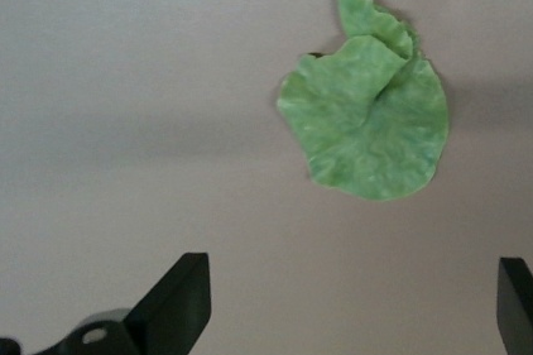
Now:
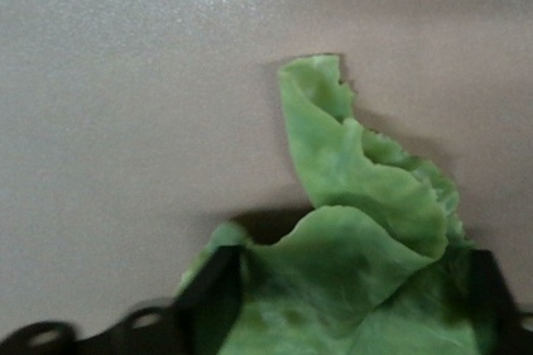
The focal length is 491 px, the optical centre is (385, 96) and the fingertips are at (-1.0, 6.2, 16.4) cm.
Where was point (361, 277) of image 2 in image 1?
[373, 71]
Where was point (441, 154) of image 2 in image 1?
[409, 18]
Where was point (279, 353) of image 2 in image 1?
[331, 121]
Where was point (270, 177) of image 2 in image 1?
[327, 32]
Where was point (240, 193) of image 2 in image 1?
[312, 41]
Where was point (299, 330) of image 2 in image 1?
[341, 109]
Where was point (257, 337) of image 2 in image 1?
[320, 112]
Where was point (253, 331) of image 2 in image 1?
[318, 108]
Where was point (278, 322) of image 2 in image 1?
[332, 100]
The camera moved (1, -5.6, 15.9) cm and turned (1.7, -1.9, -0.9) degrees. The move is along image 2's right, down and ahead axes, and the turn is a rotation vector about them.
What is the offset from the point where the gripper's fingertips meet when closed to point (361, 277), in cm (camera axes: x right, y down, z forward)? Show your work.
Same point in image 1: (373, 71)
Lens distortion: small
With the camera's turn undone = (373, 71) rotated by (-1.7, 1.9, 0.9) degrees = (390, 86)
Disparity in y = 86 - 277 = -191 px
Pixels from centre = 86 - 96 = -10 px
Depth = (focal length * move down - pixels from centre * move ahead) / disparity = (491 * (-5.6) - (-10) * 15.9) / (-191) = (-2749.6 - (-159)) / (-191) = -2590.6 / (-191) = 13.6 cm
Right of the camera = (x - centre x) * depth / focal length = (361 - 385) * 13.6 / 491 = -0.7 cm
Down from the camera = (y - centre y) * depth / focal length = (277 - 96) * 13.6 / 491 = 5.0 cm
Offset = (right, down, depth) - fingertips = (-0.7, 5.0, 13.6) - (-1.0, 6.2, 16.4) = (0.3, -1.2, -2.8) cm
Between the fingers? maybe
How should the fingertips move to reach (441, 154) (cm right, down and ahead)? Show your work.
Same point in image 1: (409, 18)
Lens distortion: small
With the camera's turn undone = (409, 18) rotated by (-1.7, 1.9, 0.9) degrees = (426, 33)
Disparity in y = 33 - 154 = -121 px
Pixels from centre = 33 - 96 = -63 px
Depth = (focal length * move down - pixels from centre * move ahead) / disparity = (491 * (-5.6) - (-63) * 15.9) / (-121) = (-2749.6 - (-1001.7)) / (-121) = -1747.9 / (-121) = 14.4 cm
Right of the camera = (x - centre x) * depth / focal length = (441 - 385) * 14.4 / 491 = 1.6 cm
Down from the camera = (y - centre y) * depth / focal length = (154 - 96) * 14.4 / 491 = 1.7 cm
Offset = (right, down, depth) - fingertips = (1.6, 1.7, 14.4) - (-1.0, 6.2, 16.4) = (2.6, -4.5, -2.0) cm
Between the fingers? no
